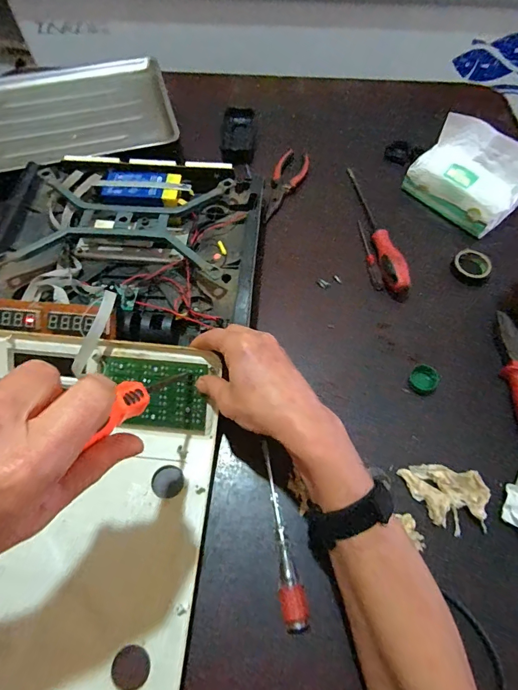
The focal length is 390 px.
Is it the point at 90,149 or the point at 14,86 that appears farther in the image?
the point at 14,86

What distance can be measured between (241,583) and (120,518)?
13.0 cm

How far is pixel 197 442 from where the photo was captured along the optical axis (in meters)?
0.410

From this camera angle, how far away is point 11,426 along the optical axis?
0.529ft

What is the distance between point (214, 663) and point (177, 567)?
3.22 inches

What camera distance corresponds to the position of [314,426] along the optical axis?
309mm

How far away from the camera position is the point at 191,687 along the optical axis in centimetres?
33.0

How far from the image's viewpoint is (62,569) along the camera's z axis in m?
0.359

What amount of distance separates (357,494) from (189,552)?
0.171m

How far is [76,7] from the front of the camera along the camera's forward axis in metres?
1.046

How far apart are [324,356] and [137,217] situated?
0.291m

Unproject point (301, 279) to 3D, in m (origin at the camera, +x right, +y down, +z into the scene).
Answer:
(0.058, -0.090, 0.537)

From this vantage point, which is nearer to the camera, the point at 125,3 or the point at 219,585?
the point at 219,585

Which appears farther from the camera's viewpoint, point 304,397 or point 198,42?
point 198,42

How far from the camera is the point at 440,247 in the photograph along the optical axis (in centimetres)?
55.0

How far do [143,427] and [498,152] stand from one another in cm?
57.0

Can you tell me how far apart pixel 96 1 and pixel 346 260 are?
3.582 ft

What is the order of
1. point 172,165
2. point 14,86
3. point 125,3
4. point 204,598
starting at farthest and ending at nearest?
point 125,3
point 14,86
point 172,165
point 204,598

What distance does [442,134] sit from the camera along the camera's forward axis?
1.859ft

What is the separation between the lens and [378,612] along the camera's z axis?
0.277 metres

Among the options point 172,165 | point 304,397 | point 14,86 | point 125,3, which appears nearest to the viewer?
point 304,397

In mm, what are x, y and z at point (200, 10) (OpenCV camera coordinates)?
(-158, -908, 1067)

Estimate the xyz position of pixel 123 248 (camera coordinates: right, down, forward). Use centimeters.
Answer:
(-17.5, -12.5, 50.5)
